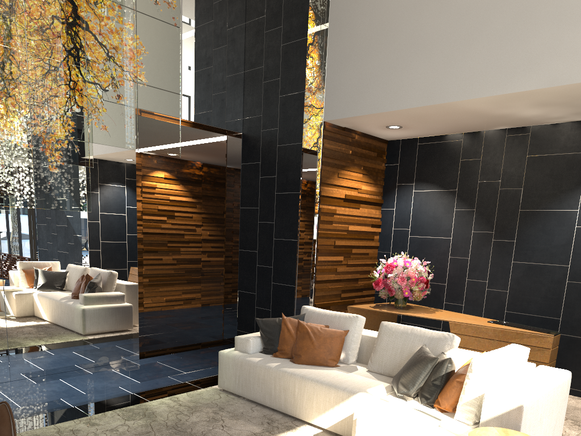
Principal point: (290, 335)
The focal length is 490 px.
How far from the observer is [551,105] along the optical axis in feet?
14.5

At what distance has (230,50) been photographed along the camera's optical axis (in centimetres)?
600

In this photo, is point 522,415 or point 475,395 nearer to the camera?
point 522,415

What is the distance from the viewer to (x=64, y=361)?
17.0ft

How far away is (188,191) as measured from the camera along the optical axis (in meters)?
9.31

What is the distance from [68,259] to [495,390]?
423 centimetres

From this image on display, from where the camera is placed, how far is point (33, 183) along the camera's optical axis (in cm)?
383

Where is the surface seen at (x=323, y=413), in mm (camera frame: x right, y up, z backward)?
(265, -618, -3910)

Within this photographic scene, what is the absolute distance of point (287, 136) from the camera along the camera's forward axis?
230 inches

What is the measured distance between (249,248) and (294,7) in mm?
2808

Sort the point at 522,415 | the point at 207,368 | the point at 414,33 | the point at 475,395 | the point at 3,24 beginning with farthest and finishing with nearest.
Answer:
1. the point at 207,368
2. the point at 414,33
3. the point at 3,24
4. the point at 475,395
5. the point at 522,415

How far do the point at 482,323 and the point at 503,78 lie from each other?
7.36 ft

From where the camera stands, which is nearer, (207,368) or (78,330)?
(78,330)

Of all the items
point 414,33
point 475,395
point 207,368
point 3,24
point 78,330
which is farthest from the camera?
point 207,368

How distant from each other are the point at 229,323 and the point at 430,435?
4444 millimetres

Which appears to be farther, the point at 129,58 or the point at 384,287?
the point at 384,287

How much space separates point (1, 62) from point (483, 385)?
404 centimetres

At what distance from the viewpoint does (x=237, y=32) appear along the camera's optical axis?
6036 millimetres

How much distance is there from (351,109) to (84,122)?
8.85ft

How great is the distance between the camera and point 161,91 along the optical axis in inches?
176

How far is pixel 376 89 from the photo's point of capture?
4.96 m

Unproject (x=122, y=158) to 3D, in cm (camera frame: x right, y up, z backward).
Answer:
(-180, 191, -526)

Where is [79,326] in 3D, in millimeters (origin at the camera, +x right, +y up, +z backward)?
(-2258, 101, -5240)
